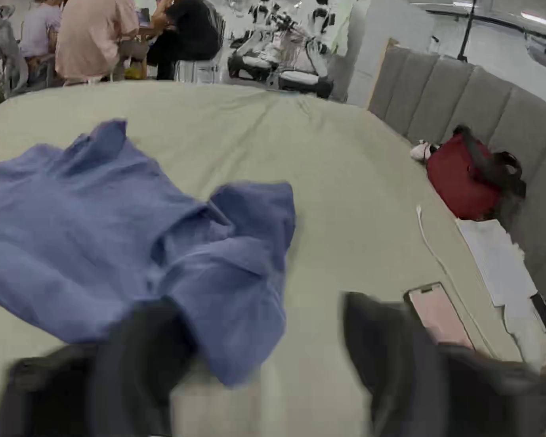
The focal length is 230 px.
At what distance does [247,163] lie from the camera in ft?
1.296

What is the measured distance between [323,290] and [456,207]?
0.433m

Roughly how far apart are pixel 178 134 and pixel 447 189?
0.646m

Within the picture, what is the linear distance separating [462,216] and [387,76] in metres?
0.713

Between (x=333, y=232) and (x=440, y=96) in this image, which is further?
(x=440, y=96)

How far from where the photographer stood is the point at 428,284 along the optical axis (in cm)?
26.5

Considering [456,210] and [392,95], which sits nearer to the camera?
[456,210]

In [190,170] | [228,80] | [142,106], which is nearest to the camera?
[190,170]

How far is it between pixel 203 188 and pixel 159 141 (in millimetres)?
175

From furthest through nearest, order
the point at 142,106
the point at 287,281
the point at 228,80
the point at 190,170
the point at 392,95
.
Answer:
the point at 228,80, the point at 392,95, the point at 142,106, the point at 190,170, the point at 287,281

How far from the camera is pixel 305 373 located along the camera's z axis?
0.176 meters

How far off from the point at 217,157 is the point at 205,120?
17.3 cm

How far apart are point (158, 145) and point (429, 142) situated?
31.89 inches

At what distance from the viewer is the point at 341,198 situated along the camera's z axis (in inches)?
14.47

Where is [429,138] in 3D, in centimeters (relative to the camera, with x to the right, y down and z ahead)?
(54.4, -26.3, 62.3)

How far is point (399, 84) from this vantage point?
2.331 ft

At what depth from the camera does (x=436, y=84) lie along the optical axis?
544mm

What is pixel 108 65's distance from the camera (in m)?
0.876

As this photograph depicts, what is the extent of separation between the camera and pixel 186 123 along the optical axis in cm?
46.8

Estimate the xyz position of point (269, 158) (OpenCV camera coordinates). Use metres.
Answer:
(-0.007, -0.114, 0.418)

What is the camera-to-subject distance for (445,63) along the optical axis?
19.25 inches

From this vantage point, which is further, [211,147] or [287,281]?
[211,147]

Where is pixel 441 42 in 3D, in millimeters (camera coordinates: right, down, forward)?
(2088, -2059, 1632)
